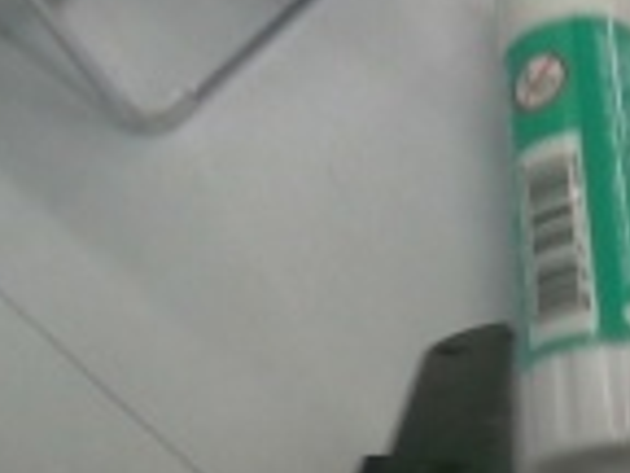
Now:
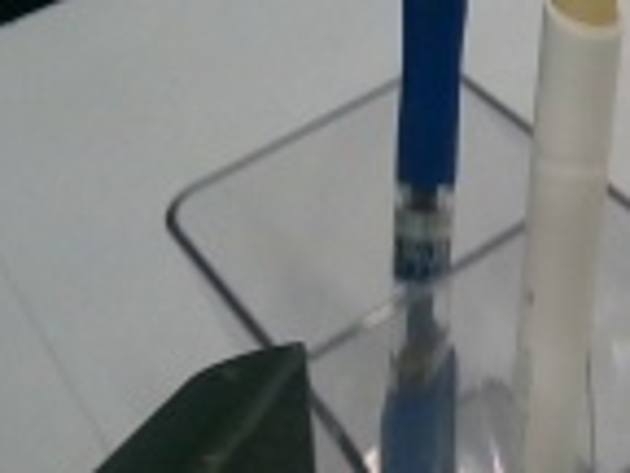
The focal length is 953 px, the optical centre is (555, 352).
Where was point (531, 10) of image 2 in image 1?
out of view
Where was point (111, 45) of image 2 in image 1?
out of view
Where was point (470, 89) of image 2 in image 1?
out of view
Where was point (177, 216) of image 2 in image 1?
out of view
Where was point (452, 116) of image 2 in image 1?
out of view
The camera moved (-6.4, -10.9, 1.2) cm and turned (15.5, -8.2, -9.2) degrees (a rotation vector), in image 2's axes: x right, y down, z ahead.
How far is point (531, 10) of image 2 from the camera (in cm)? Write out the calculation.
In image 1: out of view, so can't triangulate
Depth ≈ 37.1 cm
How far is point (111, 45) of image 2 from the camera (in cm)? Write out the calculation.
In image 1: out of view, so can't triangulate
Depth ≈ 37.7 cm
